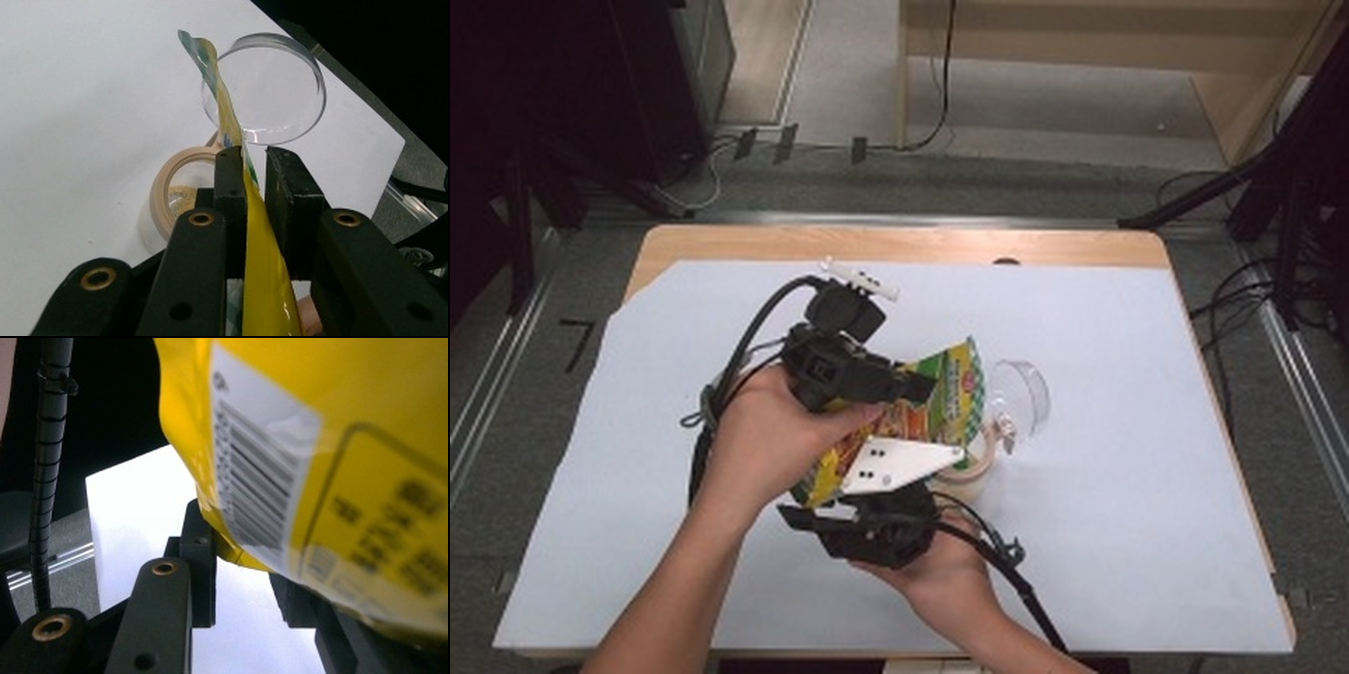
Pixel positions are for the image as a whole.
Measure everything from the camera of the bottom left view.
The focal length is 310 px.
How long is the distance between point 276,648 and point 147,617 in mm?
157

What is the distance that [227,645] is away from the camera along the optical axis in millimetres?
199

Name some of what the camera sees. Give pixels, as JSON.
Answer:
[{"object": "bag", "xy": [370, 478]}]

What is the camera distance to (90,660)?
0.205 feet

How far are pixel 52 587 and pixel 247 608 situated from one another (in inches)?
44.03

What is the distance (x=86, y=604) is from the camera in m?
1.022

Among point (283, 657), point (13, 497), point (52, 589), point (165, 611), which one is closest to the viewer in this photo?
point (165, 611)

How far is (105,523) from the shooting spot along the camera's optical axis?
30.8cm

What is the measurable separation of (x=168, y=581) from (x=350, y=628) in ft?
0.134

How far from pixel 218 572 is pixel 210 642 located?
0.055 m

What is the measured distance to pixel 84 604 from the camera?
3.358ft

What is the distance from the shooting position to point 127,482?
35.0cm

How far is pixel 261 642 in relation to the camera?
0.197 meters

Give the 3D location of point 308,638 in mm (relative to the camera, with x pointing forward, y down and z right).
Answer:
(194, 84, 54)

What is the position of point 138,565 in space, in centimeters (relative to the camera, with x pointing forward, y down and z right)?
(26.0, 5.1, -7.4)

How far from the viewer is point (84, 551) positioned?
120.1cm

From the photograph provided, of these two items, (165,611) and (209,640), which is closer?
(165,611)

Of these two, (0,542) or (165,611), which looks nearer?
(165,611)
